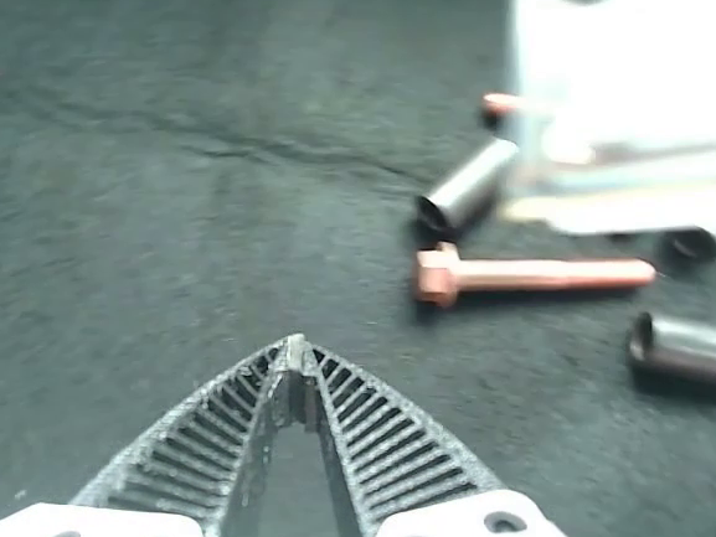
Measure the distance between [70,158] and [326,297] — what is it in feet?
0.346

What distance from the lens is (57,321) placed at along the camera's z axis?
17.5cm

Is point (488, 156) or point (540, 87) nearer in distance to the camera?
point (488, 156)

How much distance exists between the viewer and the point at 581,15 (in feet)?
0.725

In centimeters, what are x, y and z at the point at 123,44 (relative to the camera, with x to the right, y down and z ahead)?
(-9.1, -8.7, 21.8)

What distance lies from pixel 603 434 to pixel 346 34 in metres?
0.168

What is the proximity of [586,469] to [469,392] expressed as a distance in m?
0.038

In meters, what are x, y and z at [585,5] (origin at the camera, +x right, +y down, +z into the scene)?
(0.090, -0.104, 0.223)

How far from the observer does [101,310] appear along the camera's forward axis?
0.578ft

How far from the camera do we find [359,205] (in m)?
0.190

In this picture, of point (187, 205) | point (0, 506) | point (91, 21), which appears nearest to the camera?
point (0, 506)

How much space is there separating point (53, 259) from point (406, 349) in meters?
0.118

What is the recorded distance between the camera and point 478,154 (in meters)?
0.181

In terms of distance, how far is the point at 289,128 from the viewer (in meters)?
0.202

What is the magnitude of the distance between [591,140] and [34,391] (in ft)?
0.652

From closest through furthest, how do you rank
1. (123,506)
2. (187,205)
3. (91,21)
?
(123,506), (187,205), (91,21)

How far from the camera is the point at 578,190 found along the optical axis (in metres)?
0.191

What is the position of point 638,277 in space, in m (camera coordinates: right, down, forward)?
(0.086, 0.003, 0.173)

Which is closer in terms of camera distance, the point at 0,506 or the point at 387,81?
the point at 0,506

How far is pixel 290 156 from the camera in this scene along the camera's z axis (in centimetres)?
19.7

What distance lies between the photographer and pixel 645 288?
0.584 ft

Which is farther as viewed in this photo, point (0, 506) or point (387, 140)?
point (387, 140)

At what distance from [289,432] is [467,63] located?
0.148 meters
